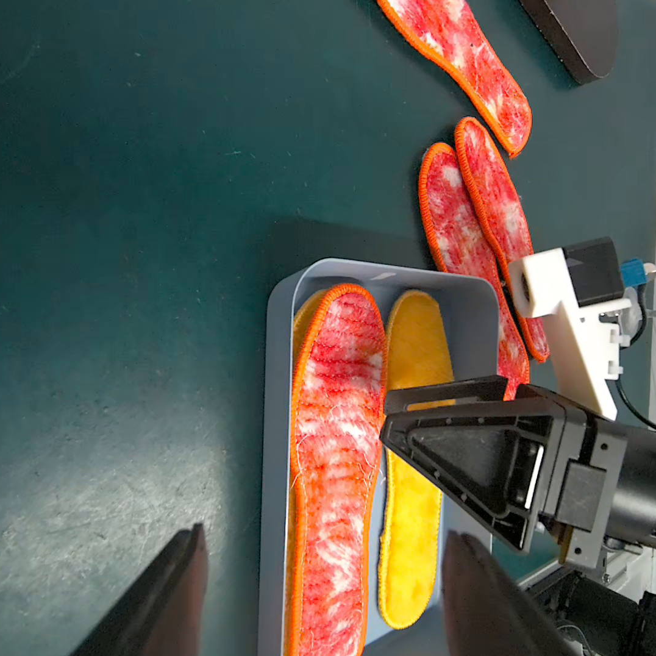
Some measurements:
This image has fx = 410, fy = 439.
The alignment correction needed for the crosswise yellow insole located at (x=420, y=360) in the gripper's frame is 70 mm right and 71 mm down.
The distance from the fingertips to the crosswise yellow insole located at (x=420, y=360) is 222 mm.
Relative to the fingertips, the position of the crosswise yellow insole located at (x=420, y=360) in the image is higher.
